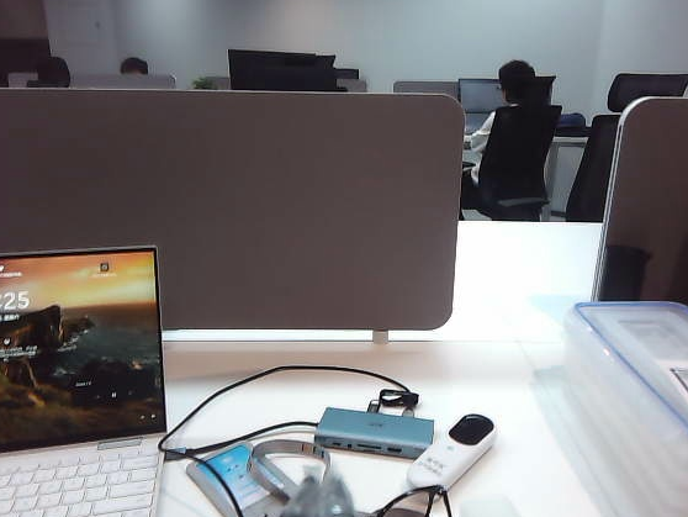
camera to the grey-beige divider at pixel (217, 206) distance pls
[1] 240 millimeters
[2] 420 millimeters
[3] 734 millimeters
3
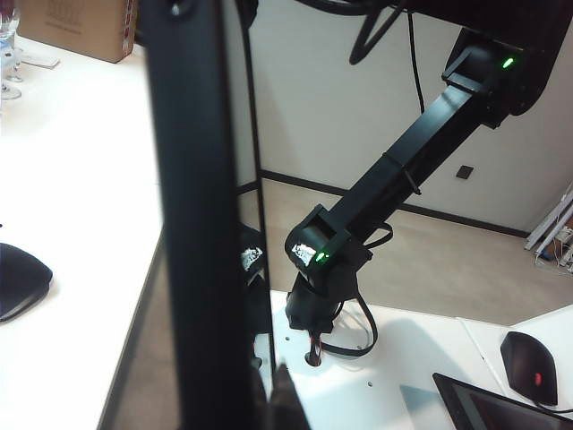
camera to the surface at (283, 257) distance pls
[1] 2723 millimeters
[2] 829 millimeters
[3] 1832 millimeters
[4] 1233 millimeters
3
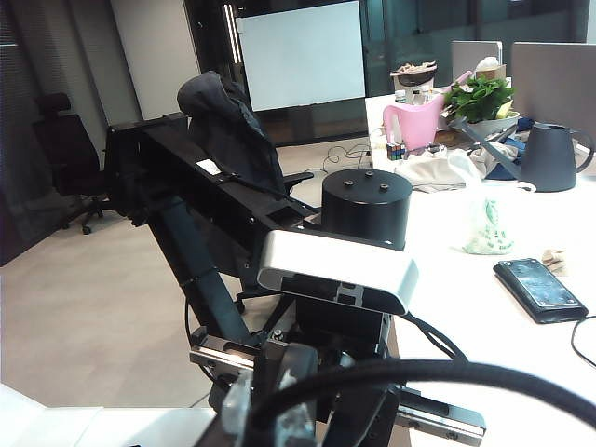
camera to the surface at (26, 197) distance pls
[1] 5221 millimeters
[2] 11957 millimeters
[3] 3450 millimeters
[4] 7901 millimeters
3
